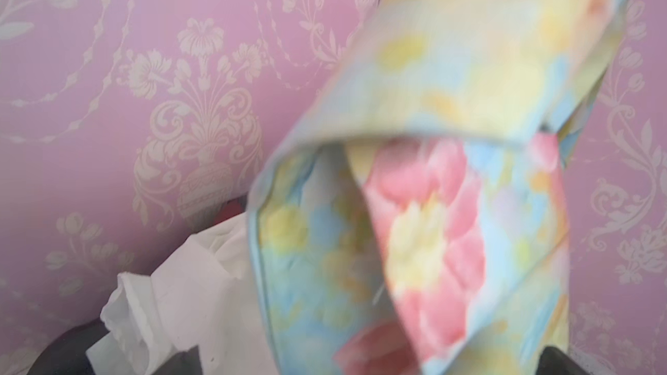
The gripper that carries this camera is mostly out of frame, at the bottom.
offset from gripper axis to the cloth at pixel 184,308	156 mm to the left, 147 mm down
